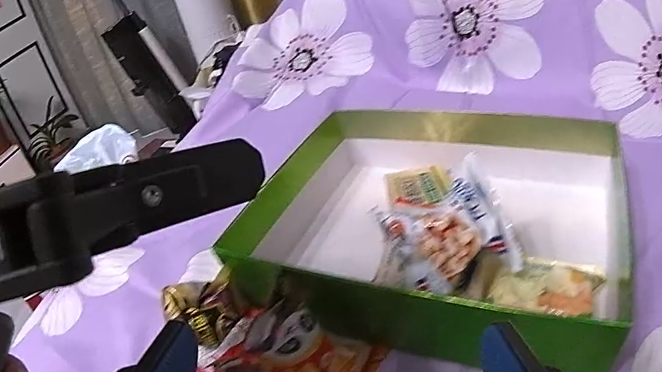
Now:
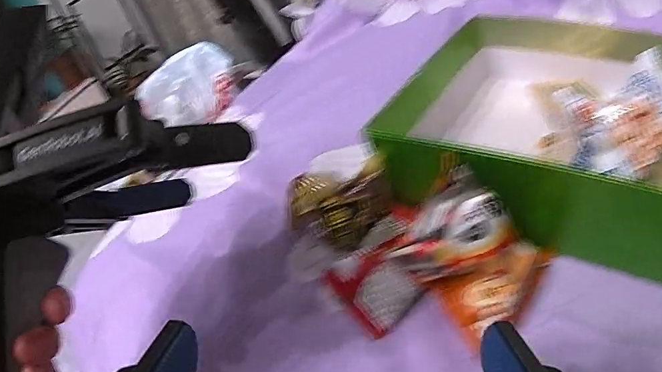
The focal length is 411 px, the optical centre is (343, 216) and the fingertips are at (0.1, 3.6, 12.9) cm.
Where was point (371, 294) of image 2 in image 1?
out of view
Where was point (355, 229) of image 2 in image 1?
[214, 331]
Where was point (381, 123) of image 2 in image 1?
[229, 236]
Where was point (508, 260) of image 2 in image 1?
[326, 365]
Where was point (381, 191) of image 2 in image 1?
[231, 299]
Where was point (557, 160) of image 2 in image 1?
[374, 272]
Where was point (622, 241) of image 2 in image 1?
[443, 339]
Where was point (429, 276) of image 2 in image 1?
out of view
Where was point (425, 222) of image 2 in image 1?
[258, 333]
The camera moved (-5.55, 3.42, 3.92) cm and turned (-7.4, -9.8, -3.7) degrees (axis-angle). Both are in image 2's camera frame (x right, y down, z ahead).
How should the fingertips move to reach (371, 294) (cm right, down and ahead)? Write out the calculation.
Same point in image 1: out of view, so can't triangulate
Estimated depth ≈ 24.4 cm
Right of the camera = (x - centre x) · depth / focal length = (371 - 343) · 24.4 / 411 = 1.7 cm
Down from the camera = (y - centre y) · depth / focal length = (294 - 216) · 24.4 / 411 = 4.6 cm
From the fingertips = (right, down, depth) - fingertips = (1.7, 4.6, 24.4) - (0.1, 3.6, 12.9) = (1.6, 1.0, 11.5) cm
Between the fingers? no
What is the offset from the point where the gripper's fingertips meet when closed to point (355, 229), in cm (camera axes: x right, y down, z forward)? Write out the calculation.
Same point in image 1: (214, 331)
Lens distortion: too large to triangulate
Estimated depth ≈ 26.8 cm
Right of the camera = (x - centre x) · depth / focal length = (355 - 343) · 26.8 / 411 = 0.8 cm
Down from the camera = (y - centre y) · depth / focal length = (229 - 216) · 26.8 / 411 = 0.8 cm
From the fingertips = (right, down, depth) - fingertips = (0.8, 0.8, 26.8) - (0.1, 3.6, 12.9) = (0.7, -2.8, 13.9) cm
Between the fingers? no
